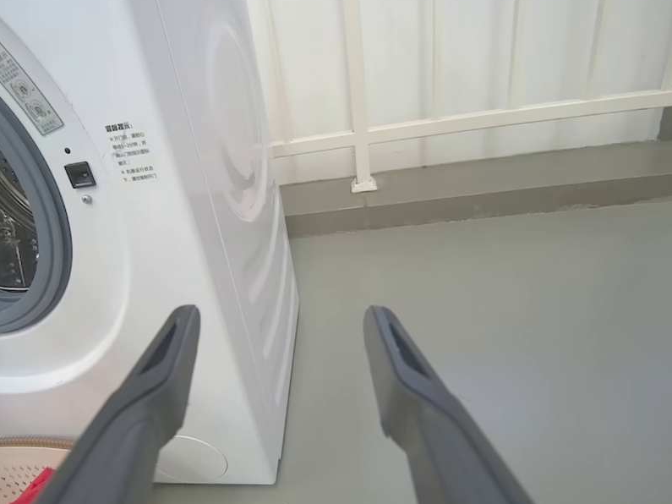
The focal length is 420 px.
The distance from the camera to the white railing at (489, 116) is 1059 mm.
The distance from the camera to point (46, 186) is 320 mm.
The distance from the camera to point (317, 310) is 854 mm.
The distance from the camera to point (8, 324) is 398 mm.
The distance from the camera to point (88, 304) is 384 mm.
